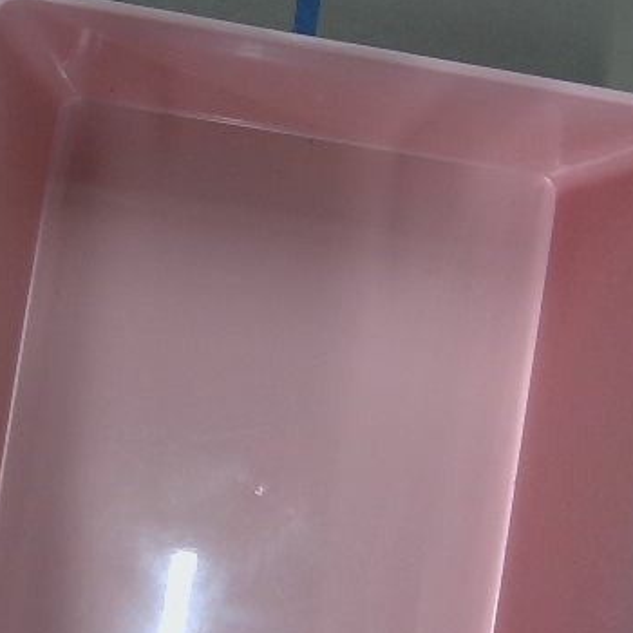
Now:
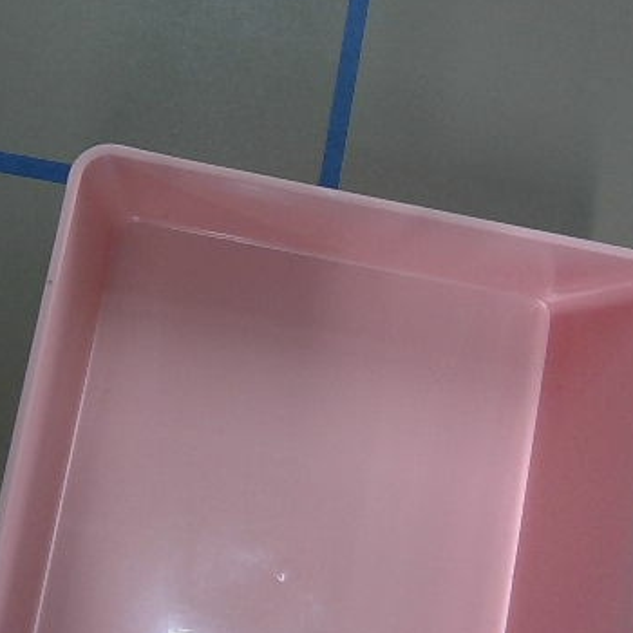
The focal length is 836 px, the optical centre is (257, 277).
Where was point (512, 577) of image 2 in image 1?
[515, 484]
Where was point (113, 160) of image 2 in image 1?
[30, 5]
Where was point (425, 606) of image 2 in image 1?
[419, 517]
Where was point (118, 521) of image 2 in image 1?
[75, 436]
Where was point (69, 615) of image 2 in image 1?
[26, 539]
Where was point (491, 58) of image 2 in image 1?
out of view
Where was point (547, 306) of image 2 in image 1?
[552, 182]
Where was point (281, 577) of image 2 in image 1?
[259, 491]
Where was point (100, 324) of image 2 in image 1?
[44, 217]
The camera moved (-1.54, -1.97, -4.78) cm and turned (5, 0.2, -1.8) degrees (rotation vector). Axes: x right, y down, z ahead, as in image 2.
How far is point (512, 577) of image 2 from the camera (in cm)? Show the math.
In image 1: (515, 484)
Lens distortion: small
Without the rotation = (515, 484) rotated by (-5, -0.2, 1.8) degrees = (511, 571)
Shift in y = 571 − 577 = -6 px, too small to triangulate
Estimated depth ≈ 41.1 cm
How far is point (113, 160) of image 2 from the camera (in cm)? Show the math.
In image 1: (30, 5)
Lens distortion: small
Without the rotation = (30, 5) rotated by (-5, -0.2, 1.8) degrees = (40, 77)
Shift in y = 77 − 160 = -83 px
Pixels from centre = 77 − 277 = -200 px
Depth = (focal length × move down − pixels from centre × move ahead) / shift = (836 × (-1.97) − (-200) × (-4.78)) / (-83) = (-1646.92 − 956) / (-83) = -2602.92 / (-83) = 31.4 cm
